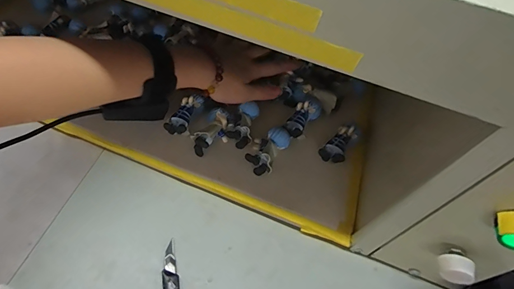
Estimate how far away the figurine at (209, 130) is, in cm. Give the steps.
Edges: (227, 110), (194, 151)
True size ≈ 6.0 cm
Size in pixels = √((227 − 194)² + (151 − 110)²) = 53 px
Focal length ≈ 340 px
Depth = focal length × true size / size in pixels = 340 × 6.0 / 53 = 38.5 cm
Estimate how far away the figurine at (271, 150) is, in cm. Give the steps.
Edges: (285, 128), (253, 173)
True size ≈ 6.2 cm
Size in pixels = √((285 − 253)² + (173 − 128)²) = 55 px
Depth = focal length × true size / size in pixels = 340 × 6.2 / 55 = 38.3 cm
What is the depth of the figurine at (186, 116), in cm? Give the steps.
Edges: (200, 94), (170, 134)
True size ≈ 5.9 cm
Size in pixels = √((200 − 170)² + (134 − 94)²) = 50 px
Depth = focal length × true size / size in pixels = 340 × 5.9 / 50 = 40.1 cm
